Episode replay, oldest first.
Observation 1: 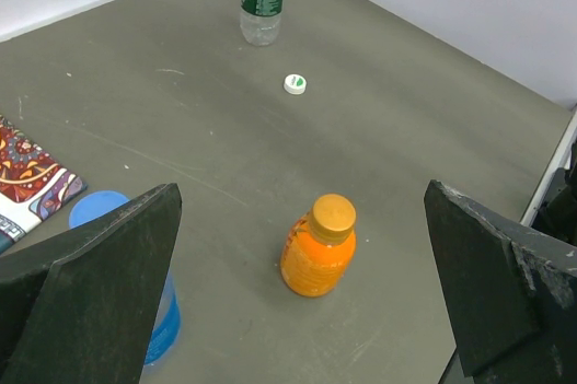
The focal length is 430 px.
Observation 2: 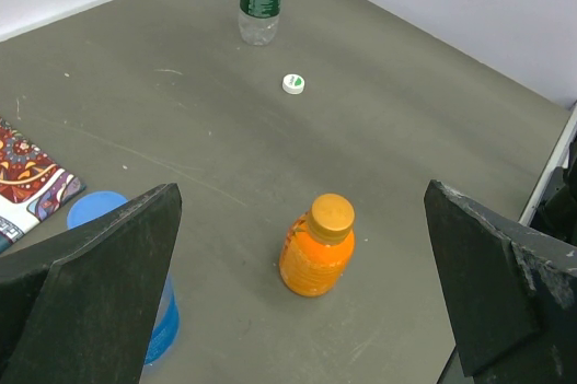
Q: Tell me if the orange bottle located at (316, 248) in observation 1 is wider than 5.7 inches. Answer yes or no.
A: No
